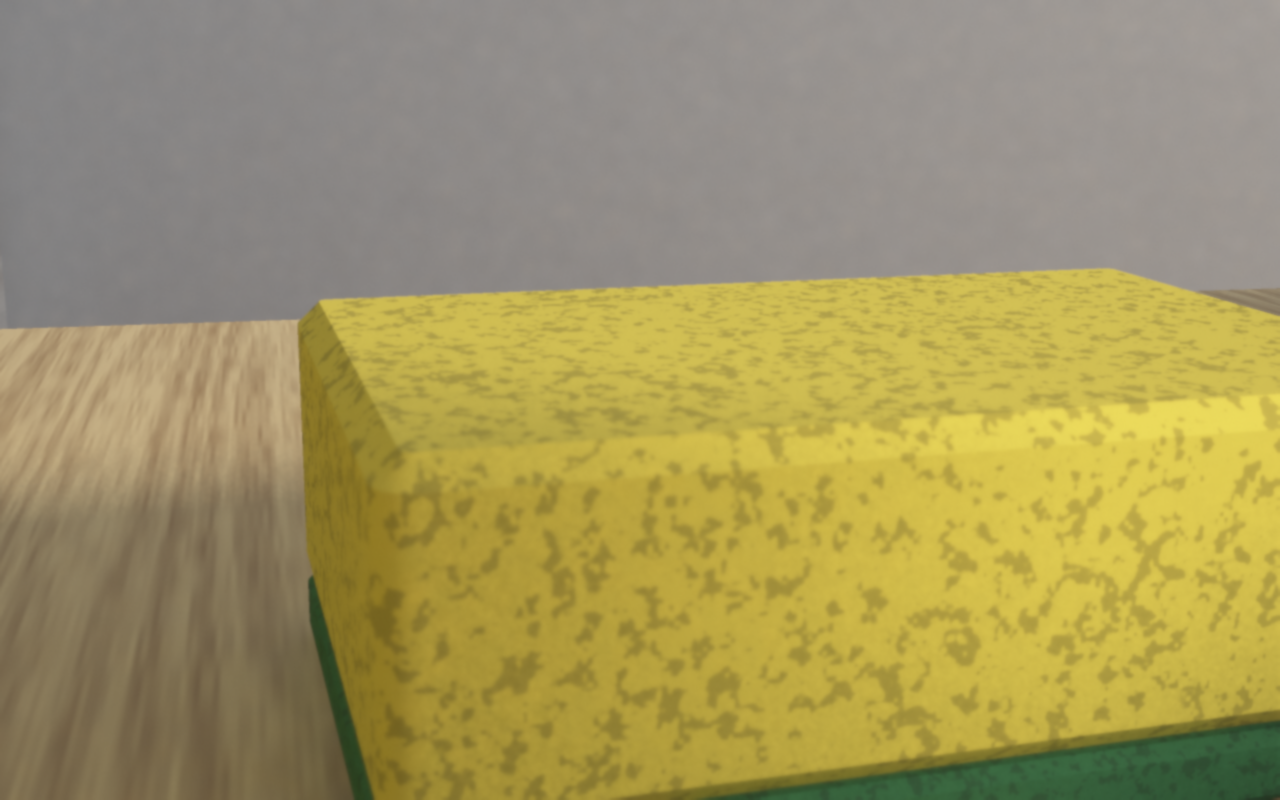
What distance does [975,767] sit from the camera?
113mm

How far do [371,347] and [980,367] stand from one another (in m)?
0.047

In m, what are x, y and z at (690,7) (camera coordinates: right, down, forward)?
(0.091, -0.706, 2.854)

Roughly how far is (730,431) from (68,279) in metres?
3.524

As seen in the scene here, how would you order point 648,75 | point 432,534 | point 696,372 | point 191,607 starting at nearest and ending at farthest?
point 432,534, point 696,372, point 191,607, point 648,75

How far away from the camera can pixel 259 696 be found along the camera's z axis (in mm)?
137

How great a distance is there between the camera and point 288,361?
26.3 cm

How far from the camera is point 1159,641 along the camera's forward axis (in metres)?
0.113

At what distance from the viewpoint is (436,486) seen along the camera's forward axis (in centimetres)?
9.5

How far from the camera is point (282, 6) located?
3.097 m

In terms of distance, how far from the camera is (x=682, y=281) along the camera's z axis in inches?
117.20

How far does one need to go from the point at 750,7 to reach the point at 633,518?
281.9cm

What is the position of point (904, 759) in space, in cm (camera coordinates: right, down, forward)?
(1.8, 2.5, 10.9)

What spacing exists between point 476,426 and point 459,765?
0.84 inches

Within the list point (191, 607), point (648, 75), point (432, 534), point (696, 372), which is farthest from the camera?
point (648, 75)

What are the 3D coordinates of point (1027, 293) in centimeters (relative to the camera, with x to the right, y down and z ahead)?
(3.7, -1.0, 15.2)

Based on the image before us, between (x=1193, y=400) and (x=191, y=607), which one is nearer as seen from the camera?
(x=1193, y=400)

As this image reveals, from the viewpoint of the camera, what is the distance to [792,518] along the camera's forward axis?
102 mm

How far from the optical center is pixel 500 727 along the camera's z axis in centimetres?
10.0

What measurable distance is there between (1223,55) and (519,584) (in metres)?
2.747

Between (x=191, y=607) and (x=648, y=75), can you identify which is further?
(x=648, y=75)
